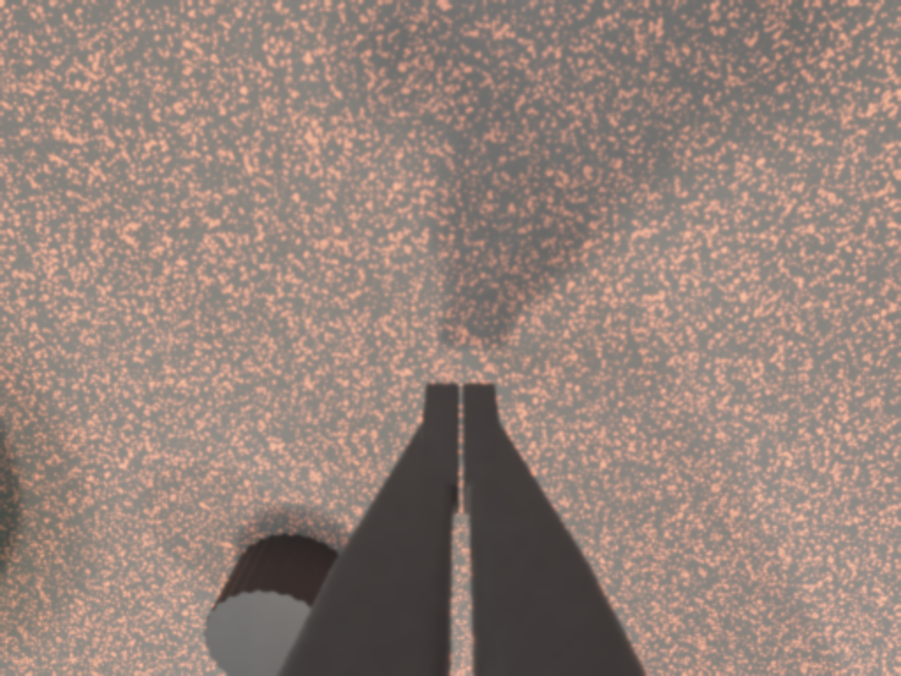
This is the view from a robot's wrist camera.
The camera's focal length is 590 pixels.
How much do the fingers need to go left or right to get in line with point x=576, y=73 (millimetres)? right by 27 millimetres
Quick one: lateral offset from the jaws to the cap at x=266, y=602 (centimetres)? left by 5.5 centimetres
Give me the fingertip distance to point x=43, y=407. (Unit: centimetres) 12.9 centimetres
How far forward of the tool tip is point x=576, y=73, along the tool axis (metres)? 0.020 metres
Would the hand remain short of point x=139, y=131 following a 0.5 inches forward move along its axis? yep
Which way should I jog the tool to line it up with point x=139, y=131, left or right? left
